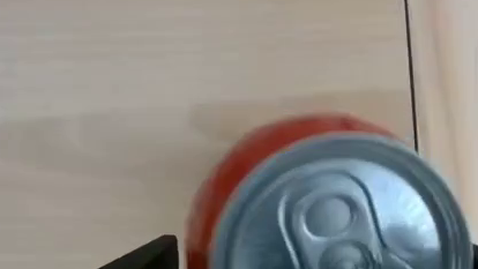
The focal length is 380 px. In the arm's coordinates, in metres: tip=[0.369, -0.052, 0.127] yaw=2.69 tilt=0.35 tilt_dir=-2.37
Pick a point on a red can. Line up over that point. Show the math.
Red can: pixel (329, 248)
Where the gripper would land: (309, 247)
Gap right in the picture ~ -0.003 m
Gap up in the picture ~ 0.005 m
Picture right, in the arm's axes = (cos(yaw), sin(yaw)) = (cos(2.69), sin(2.69)) = (-0.900, 0.436)
Picture up, in the arm's axes = (-sin(yaw), cos(yaw)) = (-0.436, -0.900)
Move = gap right * picture right + gap up * picture up = -0.003 * (-0.900, 0.436) + 0.005 * (-0.436, -0.900) = (0.001, -0.006) m
Target = tip + move = (0.369, -0.052) + (0.001, -0.006) = (0.370, -0.058) m
Distance to move = sqrt(0.001**2 + (-0.006)**2) = 0.006 m
Already lined up (within 0.02 m)? 0.006 < 0.02, so yes
